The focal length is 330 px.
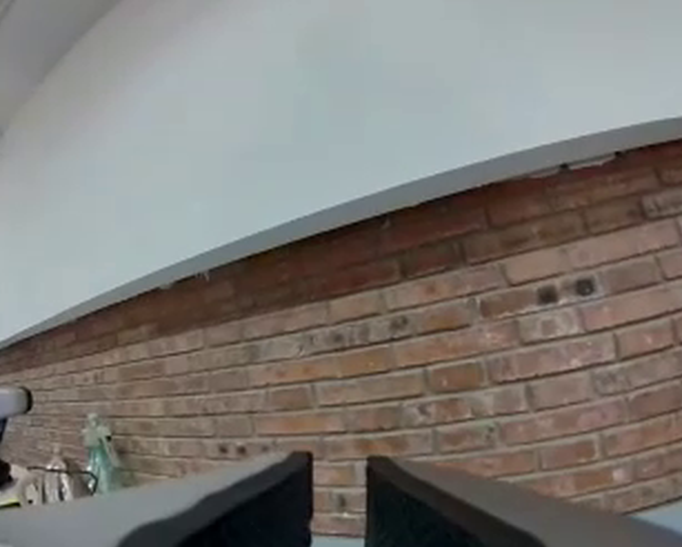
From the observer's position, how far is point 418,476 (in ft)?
0.295

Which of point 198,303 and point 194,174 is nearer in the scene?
point 194,174

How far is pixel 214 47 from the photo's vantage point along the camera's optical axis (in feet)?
2.749

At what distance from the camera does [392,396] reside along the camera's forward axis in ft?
2.068

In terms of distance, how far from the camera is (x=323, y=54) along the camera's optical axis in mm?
673

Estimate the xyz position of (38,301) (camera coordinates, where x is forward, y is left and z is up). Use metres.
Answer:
(1.027, 1.146, -0.089)

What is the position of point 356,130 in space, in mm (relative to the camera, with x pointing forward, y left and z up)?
(606, -29, 266)

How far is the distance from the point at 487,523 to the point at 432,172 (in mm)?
539

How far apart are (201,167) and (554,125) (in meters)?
0.725

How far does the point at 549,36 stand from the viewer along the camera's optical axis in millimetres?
494

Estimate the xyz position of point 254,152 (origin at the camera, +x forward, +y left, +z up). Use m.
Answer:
(0.693, 0.183, 0.260)

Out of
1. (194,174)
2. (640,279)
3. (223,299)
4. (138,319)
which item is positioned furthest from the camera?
(138,319)

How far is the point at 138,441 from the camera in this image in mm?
878

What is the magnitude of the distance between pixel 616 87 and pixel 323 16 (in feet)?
2.071

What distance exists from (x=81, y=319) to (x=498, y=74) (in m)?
1.476

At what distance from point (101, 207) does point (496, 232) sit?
3.570 feet

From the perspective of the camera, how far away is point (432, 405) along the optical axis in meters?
0.600

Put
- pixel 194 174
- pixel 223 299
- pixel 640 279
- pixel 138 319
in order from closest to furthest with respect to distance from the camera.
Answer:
pixel 640 279
pixel 194 174
pixel 223 299
pixel 138 319

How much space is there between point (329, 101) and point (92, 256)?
2.704ft

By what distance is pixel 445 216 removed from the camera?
0.654 m

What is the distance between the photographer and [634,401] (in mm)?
464

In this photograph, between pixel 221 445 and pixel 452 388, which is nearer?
pixel 452 388

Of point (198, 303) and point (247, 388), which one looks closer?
point (247, 388)
